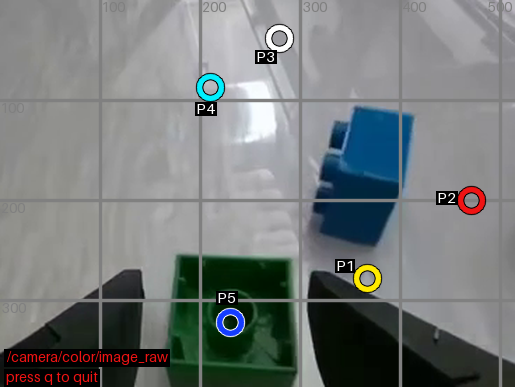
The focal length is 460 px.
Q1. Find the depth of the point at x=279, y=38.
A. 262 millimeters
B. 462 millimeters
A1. A.

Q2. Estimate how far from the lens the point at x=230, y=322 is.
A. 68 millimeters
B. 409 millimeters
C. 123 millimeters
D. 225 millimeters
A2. C.

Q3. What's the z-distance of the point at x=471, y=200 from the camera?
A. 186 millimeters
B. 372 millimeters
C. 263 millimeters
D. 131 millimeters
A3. A.

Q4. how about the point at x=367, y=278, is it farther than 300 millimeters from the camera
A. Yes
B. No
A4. B.

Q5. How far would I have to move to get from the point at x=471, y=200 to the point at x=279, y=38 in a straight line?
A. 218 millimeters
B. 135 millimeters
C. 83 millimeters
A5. B.

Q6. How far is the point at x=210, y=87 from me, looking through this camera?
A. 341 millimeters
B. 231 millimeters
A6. B.

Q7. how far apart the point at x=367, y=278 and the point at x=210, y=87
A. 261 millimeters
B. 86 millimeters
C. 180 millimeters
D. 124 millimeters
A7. D.

